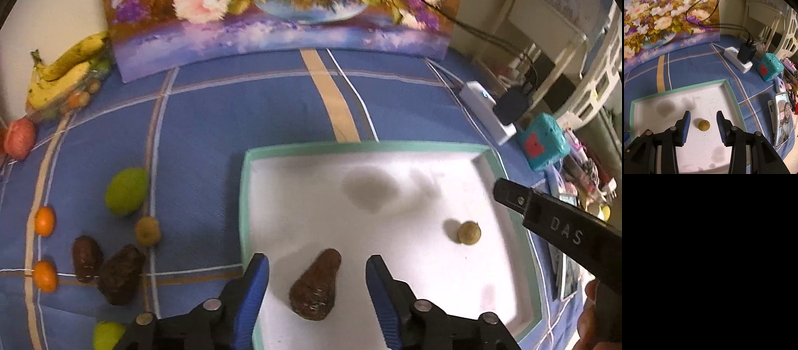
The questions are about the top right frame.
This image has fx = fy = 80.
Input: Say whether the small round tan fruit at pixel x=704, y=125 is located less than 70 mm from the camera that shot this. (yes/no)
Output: no
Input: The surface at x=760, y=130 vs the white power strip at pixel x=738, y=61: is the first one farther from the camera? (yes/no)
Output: no
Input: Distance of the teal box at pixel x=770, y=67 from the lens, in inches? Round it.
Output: 8 in
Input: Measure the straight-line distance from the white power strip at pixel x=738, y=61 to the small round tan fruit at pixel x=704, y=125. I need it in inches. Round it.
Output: 9 in
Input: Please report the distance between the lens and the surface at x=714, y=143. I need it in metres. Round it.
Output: 0.16 m
